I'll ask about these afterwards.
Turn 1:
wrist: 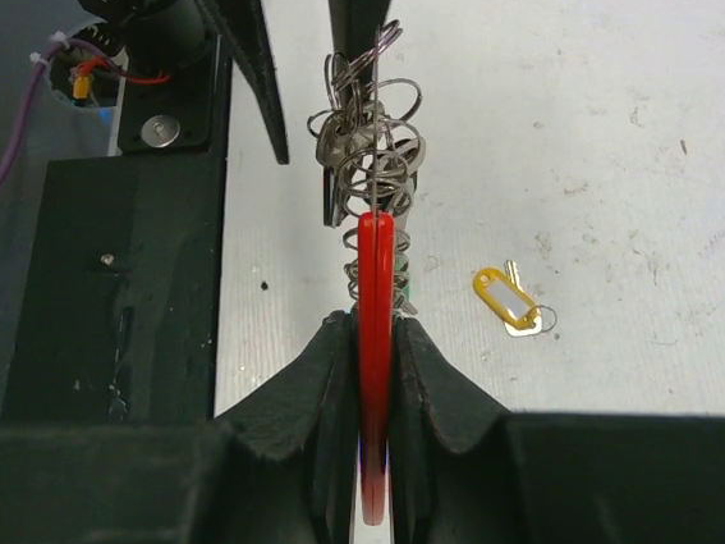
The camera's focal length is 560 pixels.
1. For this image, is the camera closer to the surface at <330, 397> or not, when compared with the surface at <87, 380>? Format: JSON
{"value": true}
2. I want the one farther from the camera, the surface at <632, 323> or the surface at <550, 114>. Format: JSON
{"value": "surface at <550, 114>"}
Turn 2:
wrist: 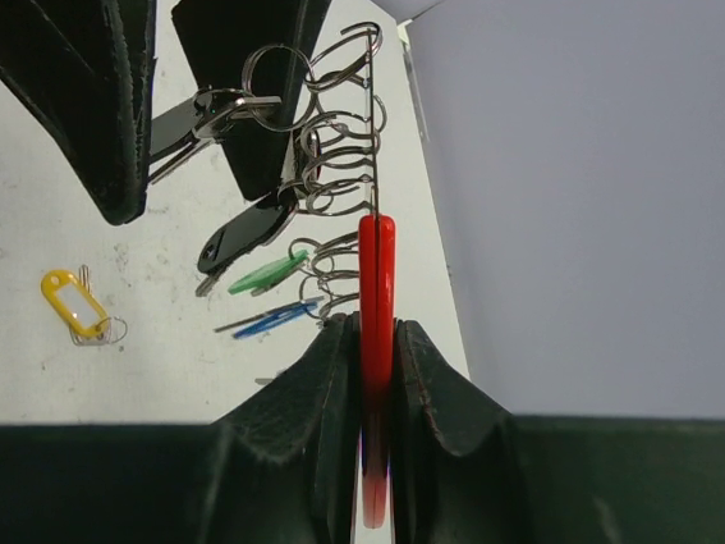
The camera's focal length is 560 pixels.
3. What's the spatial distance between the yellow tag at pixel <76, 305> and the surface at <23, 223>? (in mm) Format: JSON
{"value_mm": 60}
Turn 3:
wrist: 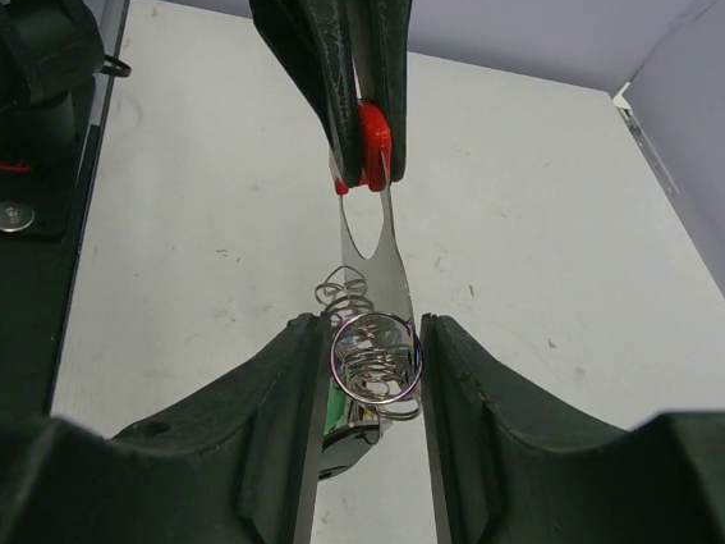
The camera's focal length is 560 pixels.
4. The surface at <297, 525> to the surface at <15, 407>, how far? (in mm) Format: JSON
{"value_mm": 342}
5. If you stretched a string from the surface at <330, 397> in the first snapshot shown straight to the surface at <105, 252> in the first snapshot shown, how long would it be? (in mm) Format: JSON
{"value_mm": 355}
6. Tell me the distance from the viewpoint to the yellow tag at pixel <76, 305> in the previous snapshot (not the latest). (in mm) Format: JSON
{"value_mm": 359}
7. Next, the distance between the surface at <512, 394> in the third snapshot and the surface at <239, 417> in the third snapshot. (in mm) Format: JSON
{"value_mm": 43}
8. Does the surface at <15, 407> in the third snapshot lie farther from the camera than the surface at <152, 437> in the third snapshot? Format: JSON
{"value": true}
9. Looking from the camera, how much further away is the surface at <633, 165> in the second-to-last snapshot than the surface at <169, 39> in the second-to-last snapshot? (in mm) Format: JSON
{"value_mm": 175}
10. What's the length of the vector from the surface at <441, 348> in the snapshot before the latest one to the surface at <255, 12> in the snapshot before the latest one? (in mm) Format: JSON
{"value_mm": 578}
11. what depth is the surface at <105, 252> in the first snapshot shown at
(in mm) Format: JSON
{"value_mm": 397}
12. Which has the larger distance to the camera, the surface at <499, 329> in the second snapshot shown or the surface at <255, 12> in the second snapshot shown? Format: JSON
{"value": "surface at <499, 329> in the second snapshot shown"}
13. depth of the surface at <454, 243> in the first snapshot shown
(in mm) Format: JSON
{"value_mm": 387}
